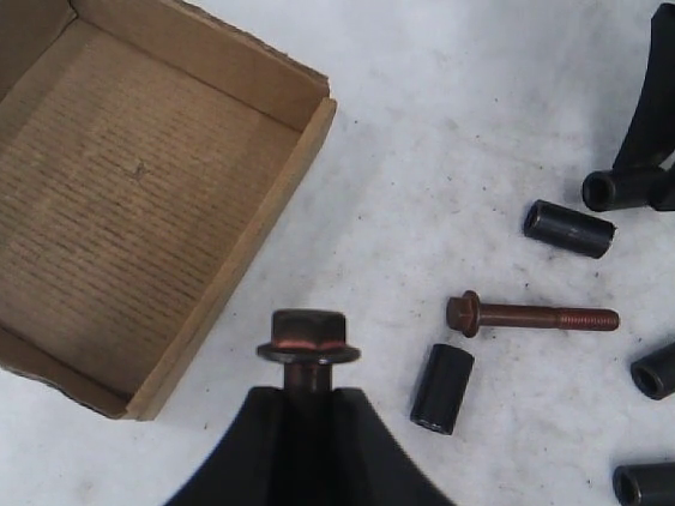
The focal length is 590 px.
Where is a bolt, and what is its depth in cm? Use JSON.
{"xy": [469, 314], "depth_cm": 24.8}
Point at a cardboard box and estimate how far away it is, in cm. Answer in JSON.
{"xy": [114, 150], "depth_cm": 28.0}
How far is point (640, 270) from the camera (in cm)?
27.1
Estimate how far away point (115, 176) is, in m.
0.276
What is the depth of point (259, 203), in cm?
27.4
